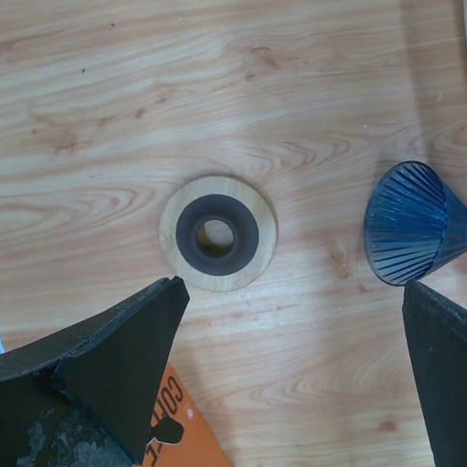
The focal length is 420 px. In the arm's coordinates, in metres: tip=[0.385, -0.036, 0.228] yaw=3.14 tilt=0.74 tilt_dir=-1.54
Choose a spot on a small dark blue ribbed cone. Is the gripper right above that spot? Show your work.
Small dark blue ribbed cone: at (420, 229)
Going straight down, the gripper lands at: (296, 219)
Error right in the image: about 0.093 m
Error up in the image: about -0.001 m
Image right, in the arm's axes = (cos(yaw), sin(yaw)) = (cos(3.14), sin(3.14)) = (-1.000, 0.002)
Image up, in the arm's axes = (-sin(yaw), cos(yaw)) = (-0.002, -1.000)
Move = error right * image right + error up * image up = 0.093 * (-1.000, 0.002) + (-0.001) * (-0.002, -1.000) = (-0.093, 0.001) m
New position = tip + move = (0.385, -0.036) + (-0.093, 0.001) = (0.292, -0.035) m
Distance to move = sqrt((-0.093)^2 + 0.001^2) = 0.093 m
Lined up (within 0.02 m)? 0.093 >= 0.02, so no
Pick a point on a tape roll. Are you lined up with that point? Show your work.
Tape roll: at (214, 198)
Going straight down, the gripper lands at: (296, 219)
Error right in the image: about -0.068 m
Error up in the image: about 0.017 m
Image right, in the arm's axes = (cos(yaw), sin(yaw)) = (cos(3.14), sin(3.14)) = (-1.000, 0.002)
Image up, in the arm's axes = (-sin(yaw), cos(yaw)) = (-0.002, -1.000)
Move = error right * image right + error up * image up = -0.068 * (-1.000, 0.002) + 0.017 * (-0.002, -1.000) = (0.068, -0.017) m
New position = tip + move = (0.385, -0.036) + (0.068, -0.017) = (0.453, -0.053) m
Distance to move = sqrt(0.068^2 + (-0.017)^2) = 0.070 m
Lined up (within 0.02 m)? 0.070 >= 0.02, so no
